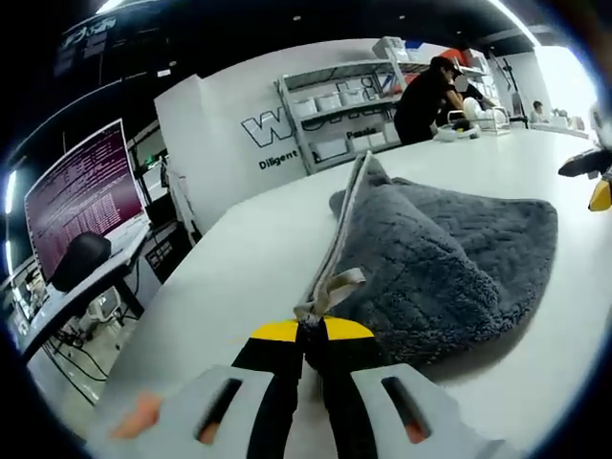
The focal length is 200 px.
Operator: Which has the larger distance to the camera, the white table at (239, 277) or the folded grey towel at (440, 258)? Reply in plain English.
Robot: Of the white table at (239, 277) and the folded grey towel at (440, 258), the more distant from the viewpoint is the white table.
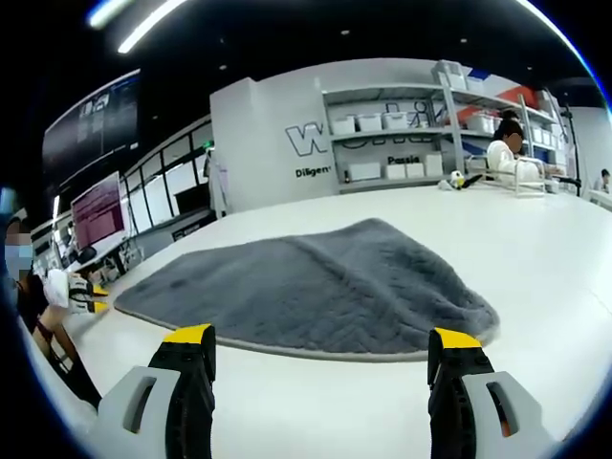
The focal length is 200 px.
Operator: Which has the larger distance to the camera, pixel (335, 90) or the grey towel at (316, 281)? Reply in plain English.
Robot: Of pixel (335, 90) and the grey towel at (316, 281), the more distant from the viewpoint is pixel (335, 90).
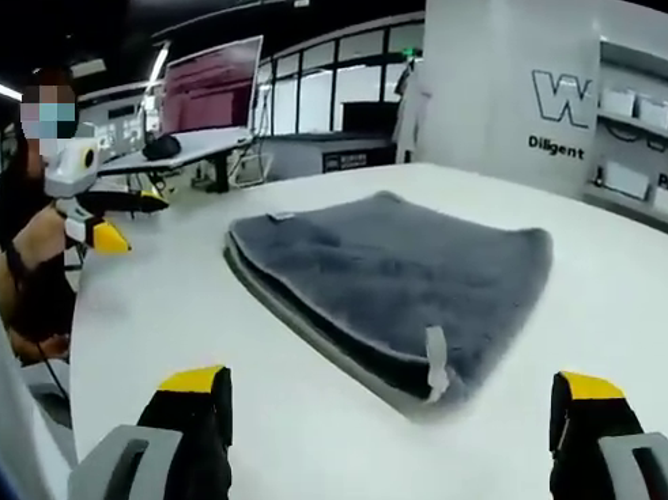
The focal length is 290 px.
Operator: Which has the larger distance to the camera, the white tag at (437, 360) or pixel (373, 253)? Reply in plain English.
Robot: Of the white tag at (437, 360) and pixel (373, 253), the more distant from the viewpoint is pixel (373, 253).
